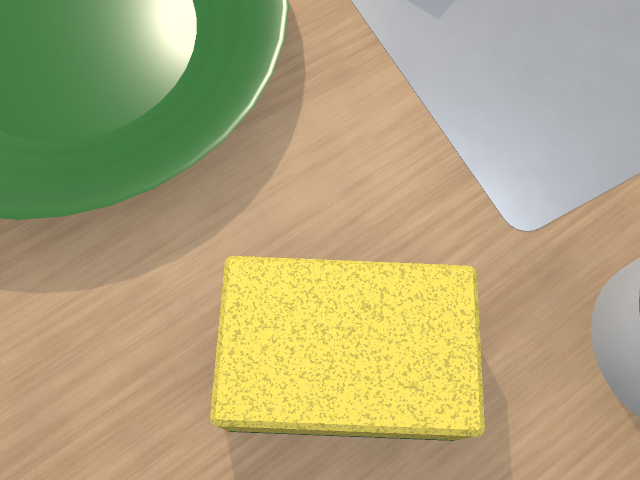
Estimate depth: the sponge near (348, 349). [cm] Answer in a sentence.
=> The distance from the camera to the sponge near (348, 349) comes out to 21.5 cm.
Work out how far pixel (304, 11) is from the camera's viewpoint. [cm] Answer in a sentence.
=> In this image, the depth of pixel (304, 11) is roughly 31.2 cm.
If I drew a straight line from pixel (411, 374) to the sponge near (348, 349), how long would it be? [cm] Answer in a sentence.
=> Going straight from pixel (411, 374) to the sponge near (348, 349) covers 2.3 cm.
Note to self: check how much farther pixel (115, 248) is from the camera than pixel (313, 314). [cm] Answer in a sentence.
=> Pixel (115, 248) sits deeper in the scene than pixel (313, 314), by 4.8 cm.
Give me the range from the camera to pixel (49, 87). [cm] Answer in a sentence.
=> From the viewpoint of this photo, pixel (49, 87) is 29.0 cm away.
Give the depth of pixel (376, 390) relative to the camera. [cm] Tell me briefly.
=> Pixel (376, 390) lies at roughly 21.0 cm from the camera.
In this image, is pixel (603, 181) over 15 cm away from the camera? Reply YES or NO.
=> YES
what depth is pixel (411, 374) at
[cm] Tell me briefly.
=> Pixel (411, 374) sits 21.2 cm from the camera.
